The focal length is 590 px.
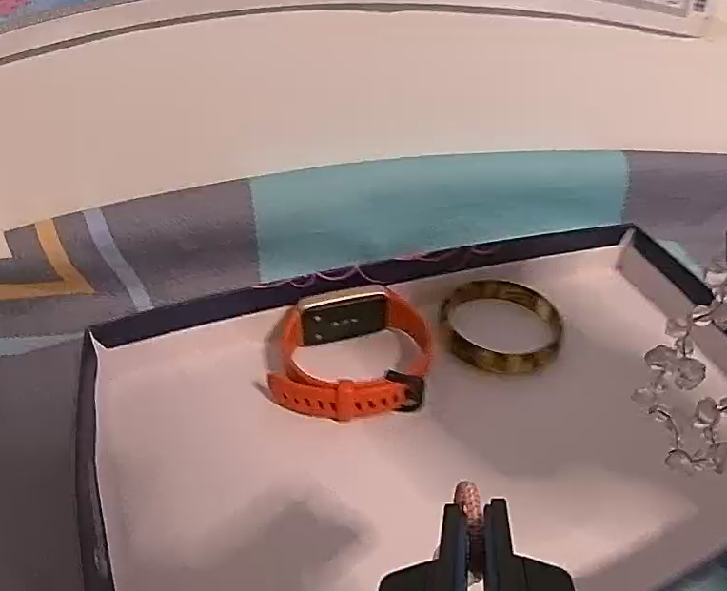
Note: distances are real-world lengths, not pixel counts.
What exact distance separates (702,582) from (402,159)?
0.275 metres

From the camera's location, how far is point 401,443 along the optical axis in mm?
225

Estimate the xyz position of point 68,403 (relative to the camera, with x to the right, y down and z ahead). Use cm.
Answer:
(-13.8, 4.4, 24.2)

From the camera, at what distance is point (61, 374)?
0.256 metres

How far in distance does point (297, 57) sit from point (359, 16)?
3.9 cm

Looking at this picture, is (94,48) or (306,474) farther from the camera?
(94,48)

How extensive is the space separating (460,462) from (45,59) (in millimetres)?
279

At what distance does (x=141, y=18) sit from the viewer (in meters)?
0.258

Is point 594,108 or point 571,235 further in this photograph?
point 594,108

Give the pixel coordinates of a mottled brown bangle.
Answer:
(503, 339)

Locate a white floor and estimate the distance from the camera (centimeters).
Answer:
[199, 480], 21.1 centimeters

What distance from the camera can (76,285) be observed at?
30.4 cm

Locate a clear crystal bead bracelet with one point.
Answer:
(703, 384)

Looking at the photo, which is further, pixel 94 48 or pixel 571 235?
pixel 571 235

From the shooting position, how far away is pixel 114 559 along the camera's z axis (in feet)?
0.589

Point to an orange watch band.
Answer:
(351, 356)

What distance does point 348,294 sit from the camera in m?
0.263

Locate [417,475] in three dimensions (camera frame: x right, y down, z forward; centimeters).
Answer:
(1.9, 6.8, 21.3)

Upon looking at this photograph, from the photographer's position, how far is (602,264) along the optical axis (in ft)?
1.061

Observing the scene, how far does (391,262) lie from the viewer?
27.7 cm

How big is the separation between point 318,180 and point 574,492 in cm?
21.5
